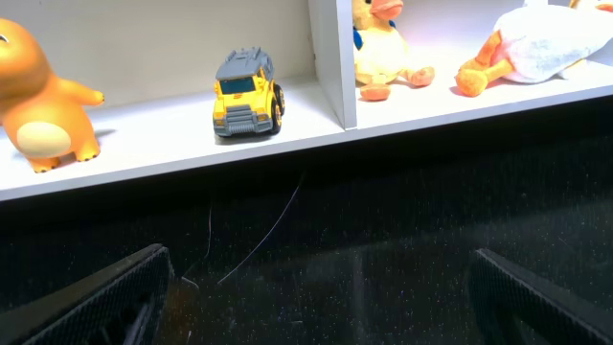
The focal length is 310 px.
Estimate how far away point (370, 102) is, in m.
0.340
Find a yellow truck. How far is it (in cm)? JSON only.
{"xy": [247, 94], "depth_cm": 29.5}
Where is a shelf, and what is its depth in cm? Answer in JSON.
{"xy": [144, 156], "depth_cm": 31.3}
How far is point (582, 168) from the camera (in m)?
0.354
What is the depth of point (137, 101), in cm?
46.2
